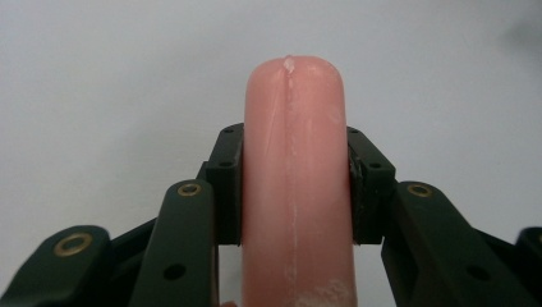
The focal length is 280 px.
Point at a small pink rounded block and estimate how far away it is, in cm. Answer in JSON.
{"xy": [298, 259], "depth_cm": 6.9}
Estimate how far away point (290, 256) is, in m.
0.070
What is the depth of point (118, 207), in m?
0.147
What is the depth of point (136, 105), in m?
0.167
